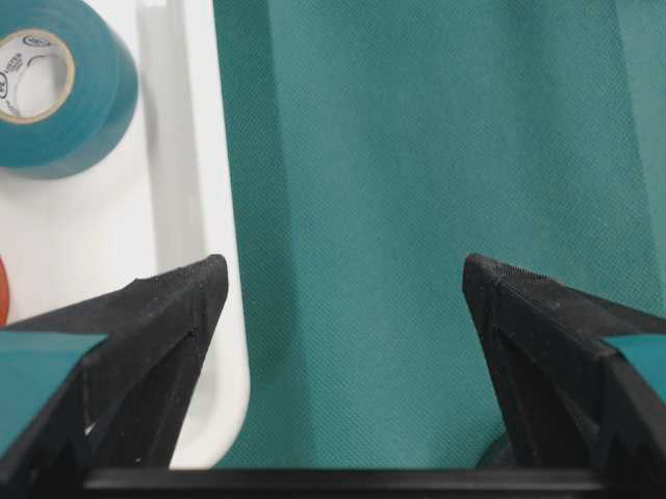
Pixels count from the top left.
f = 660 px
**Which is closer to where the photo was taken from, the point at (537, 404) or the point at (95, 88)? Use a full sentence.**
For the point at (537, 404) versus the point at (95, 88), closer to the camera is the point at (537, 404).

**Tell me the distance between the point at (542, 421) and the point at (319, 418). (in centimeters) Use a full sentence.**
A straight line from the point at (542, 421) to the point at (319, 418) would be 12.5 centimeters long.

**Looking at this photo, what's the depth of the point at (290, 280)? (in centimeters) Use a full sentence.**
The depth at the point at (290, 280) is 24.7 centimeters.

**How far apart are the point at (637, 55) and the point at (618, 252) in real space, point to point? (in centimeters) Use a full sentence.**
The point at (637, 55) and the point at (618, 252) sit about 7.4 centimeters from each other.

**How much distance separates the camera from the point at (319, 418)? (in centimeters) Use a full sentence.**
The point at (319, 418) sits 23.9 centimeters from the camera.

